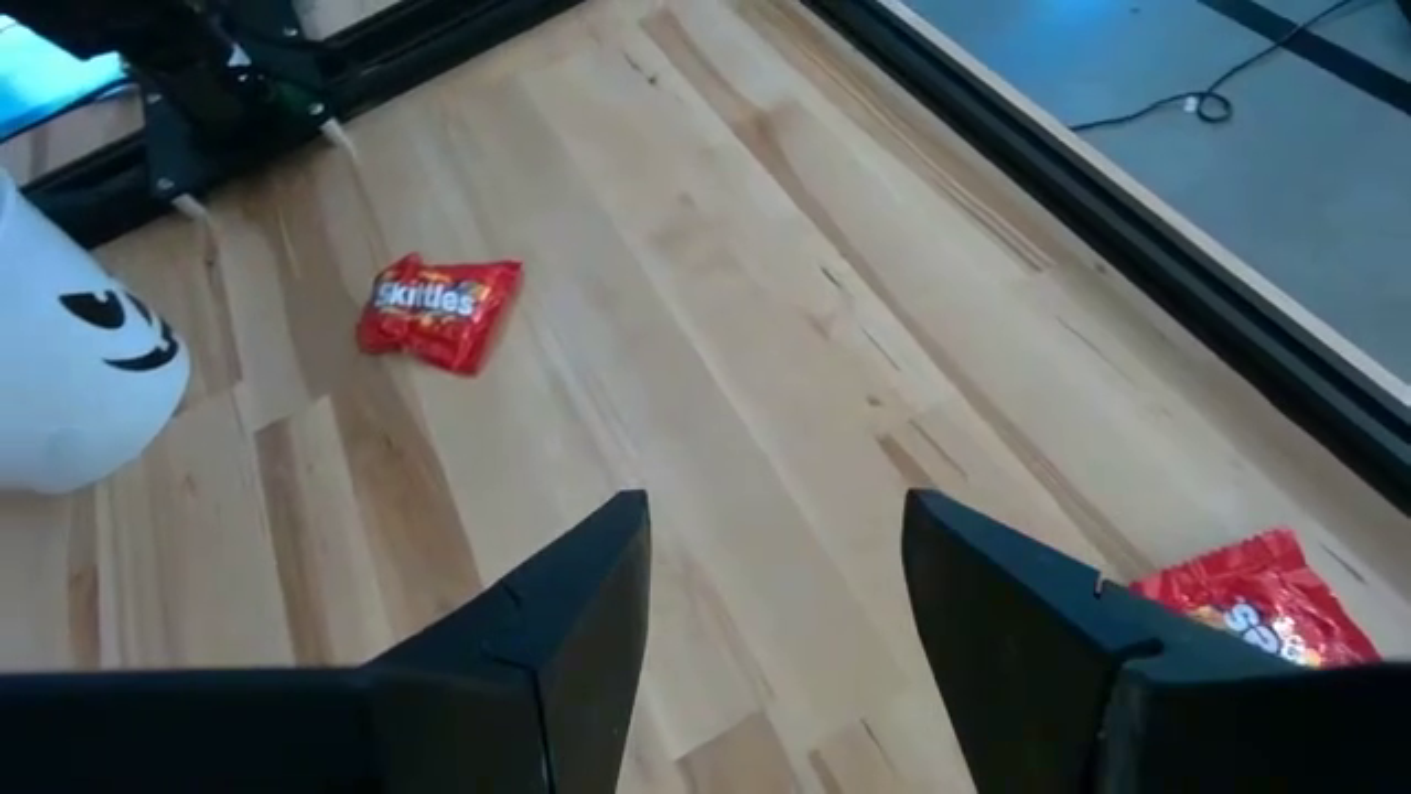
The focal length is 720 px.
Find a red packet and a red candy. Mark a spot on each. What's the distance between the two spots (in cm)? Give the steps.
Red packet: pixel (1246, 587), depth ≈ 24.9 cm
Red candy: pixel (437, 305), depth ≈ 37.6 cm
Difference across the image ≈ 35.3 cm
Depth difference = 37.6 - 24.9 = 12.7 cm
Total distance = √(difference across the image² + depth difference²) = √(35.3² + 12.7²) = 37.5 cm
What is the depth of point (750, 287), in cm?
36.2
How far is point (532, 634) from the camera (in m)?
0.063
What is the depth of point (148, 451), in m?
0.382
